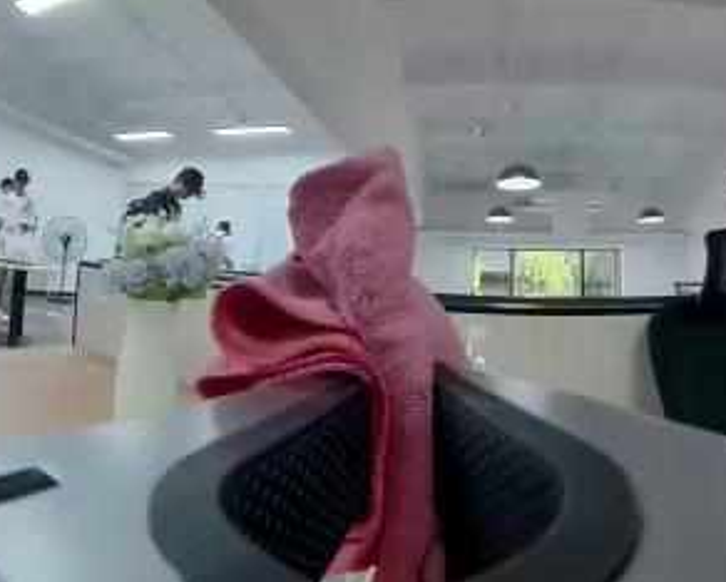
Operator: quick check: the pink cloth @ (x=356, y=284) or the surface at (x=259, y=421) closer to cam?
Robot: the surface at (x=259, y=421)
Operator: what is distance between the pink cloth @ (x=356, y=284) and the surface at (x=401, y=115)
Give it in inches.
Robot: about 194.5 in
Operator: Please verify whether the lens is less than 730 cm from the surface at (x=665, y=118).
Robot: yep
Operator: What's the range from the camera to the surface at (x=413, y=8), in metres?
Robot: about 2.848 m
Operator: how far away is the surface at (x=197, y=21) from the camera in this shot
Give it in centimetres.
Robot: about 312.7 cm
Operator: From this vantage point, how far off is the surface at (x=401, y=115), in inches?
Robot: about 176.4 in
